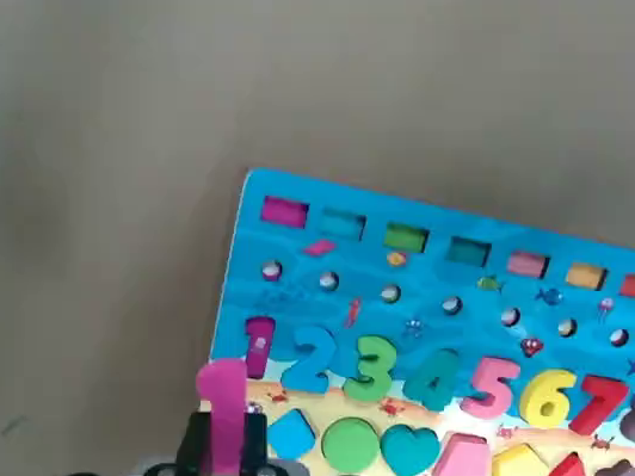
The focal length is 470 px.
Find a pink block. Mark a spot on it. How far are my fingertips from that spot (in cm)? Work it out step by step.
Where the fingertips would meet: at (230, 438), depth ≈ 15.6 cm
Pink block: at (461, 467), depth ≈ 28.4 cm
Forward = object depth - fingertip depth = 28.4 - 15.6 = 12.8 cm
Right of the fingertips ≈ 13.6 cm
Down from the fingertips ≈ 6.0 cm
Total distance = √(forward² + right² + down²) = √(12.8² + 13.6² + 6.0²) = 19.6 cm
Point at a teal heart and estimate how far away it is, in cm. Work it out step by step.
Position in the image: (408, 449)
Edge pixels: (386, 460), (435, 435)
Span in the image = √((435 - 386)² + (460 - 435)²) = 55 px
Real span ≈ 3.3 cm
Depth = focal length · real span / span in the image = 470 · 3.3 / 55 = 28.2 cm
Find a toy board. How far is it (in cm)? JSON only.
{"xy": [432, 350], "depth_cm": 27.0}
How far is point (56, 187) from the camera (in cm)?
23.8
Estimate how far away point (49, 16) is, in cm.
22.1
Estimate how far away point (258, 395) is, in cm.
26.6
